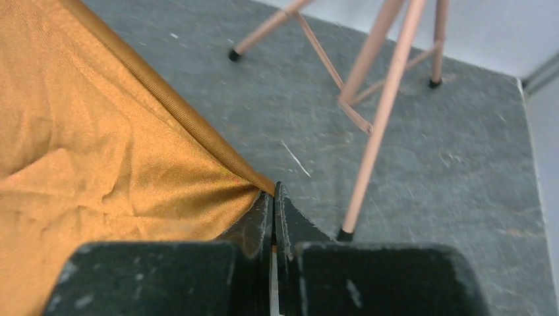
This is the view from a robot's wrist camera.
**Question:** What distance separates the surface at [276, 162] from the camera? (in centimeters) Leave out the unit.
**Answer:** 40.6

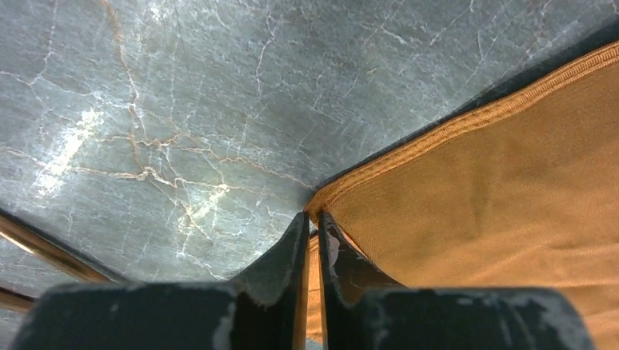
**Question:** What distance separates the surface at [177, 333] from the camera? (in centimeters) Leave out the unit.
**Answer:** 3.1

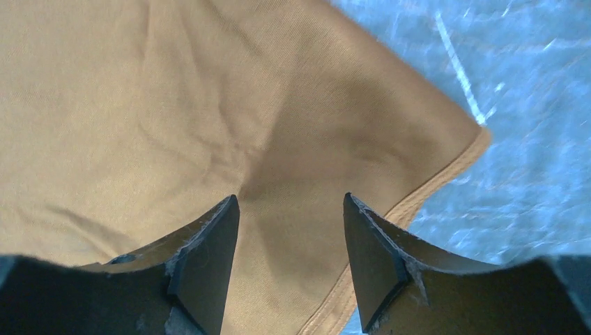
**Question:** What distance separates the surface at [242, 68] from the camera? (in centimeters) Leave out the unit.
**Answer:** 15.4

